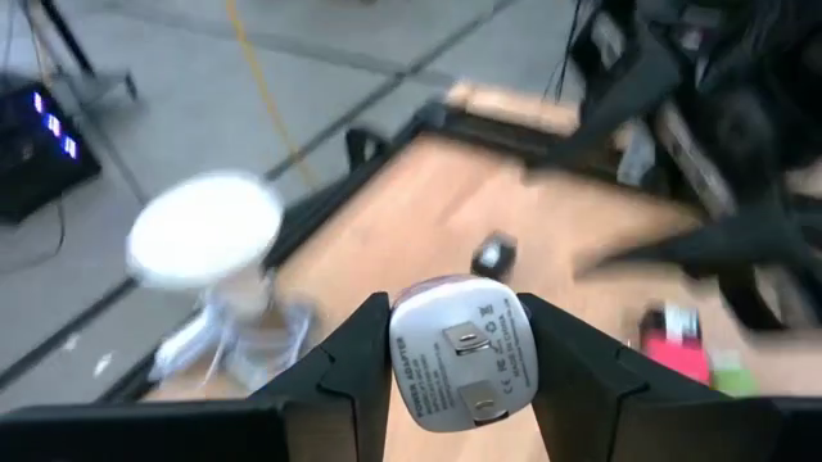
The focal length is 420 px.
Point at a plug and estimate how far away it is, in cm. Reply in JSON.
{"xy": [460, 335], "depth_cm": 8.4}
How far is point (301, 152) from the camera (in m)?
2.17
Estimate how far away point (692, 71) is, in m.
0.18
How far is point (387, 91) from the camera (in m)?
2.59
